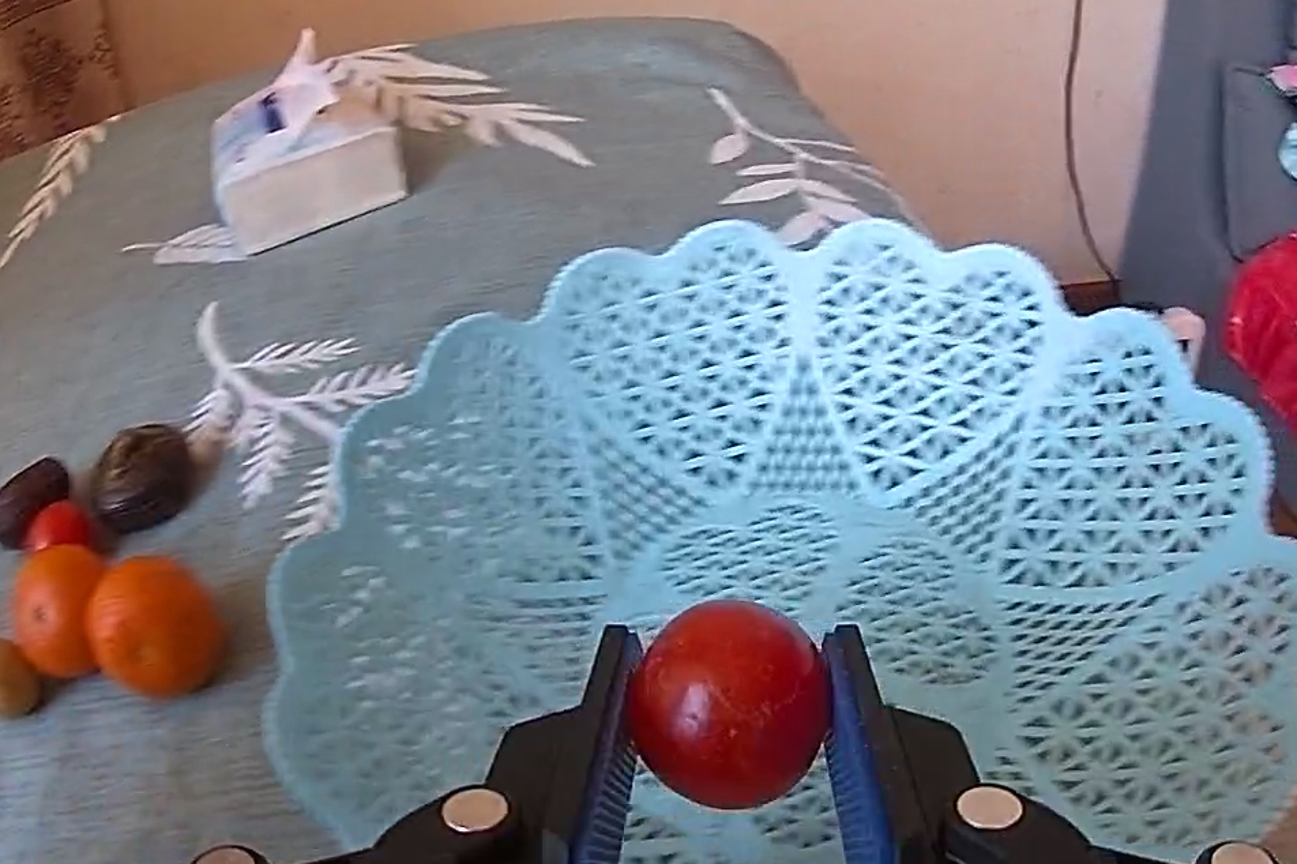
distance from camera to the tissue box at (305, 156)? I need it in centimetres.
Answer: approximately 34.8 centimetres
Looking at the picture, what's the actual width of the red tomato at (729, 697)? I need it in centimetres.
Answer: approximately 2.6 centimetres
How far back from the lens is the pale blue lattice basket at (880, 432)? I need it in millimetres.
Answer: approximately 235 millimetres
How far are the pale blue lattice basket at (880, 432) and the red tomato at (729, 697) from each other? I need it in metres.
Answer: approximately 0.144 metres
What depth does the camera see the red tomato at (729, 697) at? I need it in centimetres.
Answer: approximately 10.2 centimetres
